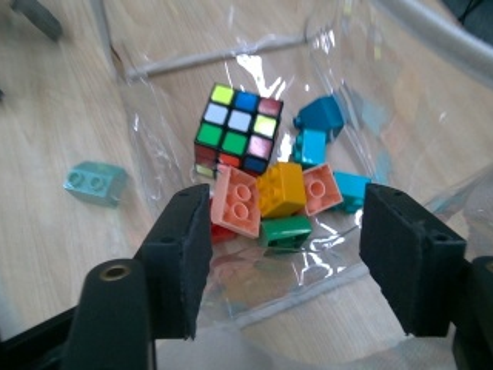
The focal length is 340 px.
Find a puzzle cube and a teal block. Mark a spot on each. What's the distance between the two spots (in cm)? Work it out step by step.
Puzzle cube: pixel (239, 122), depth ≈ 24.6 cm
Teal block: pixel (96, 181), depth ≈ 24.6 cm
Difference in the image plane ≈ 11.4 cm
Depth difference = 24.6 - 24.6 = 0.0 cm
Distance = sqrt(difference in the image plane^2 + depth difference^2) = sqrt(11.4^2 + 0.0^2) = 11.4 cm
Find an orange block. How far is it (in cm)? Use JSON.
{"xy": [234, 205], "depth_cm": 23.8}
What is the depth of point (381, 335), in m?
0.258
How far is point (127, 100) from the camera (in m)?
0.307
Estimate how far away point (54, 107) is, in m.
0.296
